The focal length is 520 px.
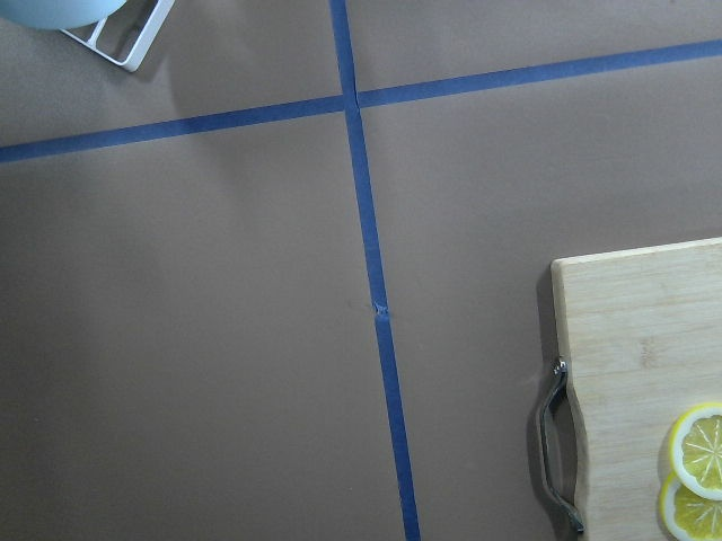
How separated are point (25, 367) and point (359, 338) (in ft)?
0.711

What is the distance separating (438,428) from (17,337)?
0.911 ft

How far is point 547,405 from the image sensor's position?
1.087 ft

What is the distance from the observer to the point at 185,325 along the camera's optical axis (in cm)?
33.6

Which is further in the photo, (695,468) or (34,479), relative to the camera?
(34,479)

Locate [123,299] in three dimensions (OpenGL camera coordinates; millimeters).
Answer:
(-152, -16, -335)

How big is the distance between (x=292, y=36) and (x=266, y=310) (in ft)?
0.561

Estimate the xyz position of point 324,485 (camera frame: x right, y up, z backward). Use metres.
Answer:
(-0.024, -0.138, -0.343)

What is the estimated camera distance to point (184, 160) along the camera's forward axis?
1.079 ft

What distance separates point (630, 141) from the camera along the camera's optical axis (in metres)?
0.326

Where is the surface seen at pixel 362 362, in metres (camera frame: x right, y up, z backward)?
(0.001, -0.057, -0.337)

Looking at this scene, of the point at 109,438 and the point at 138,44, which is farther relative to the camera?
the point at 109,438

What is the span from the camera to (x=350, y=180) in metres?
0.329

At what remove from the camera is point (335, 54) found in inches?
12.74

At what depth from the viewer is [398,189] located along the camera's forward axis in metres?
0.329

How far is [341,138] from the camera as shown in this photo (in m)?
0.327

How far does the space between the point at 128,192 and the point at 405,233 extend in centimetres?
17.7

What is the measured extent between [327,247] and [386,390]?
100 mm

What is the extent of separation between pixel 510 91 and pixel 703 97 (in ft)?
0.394

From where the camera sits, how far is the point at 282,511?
344 millimetres
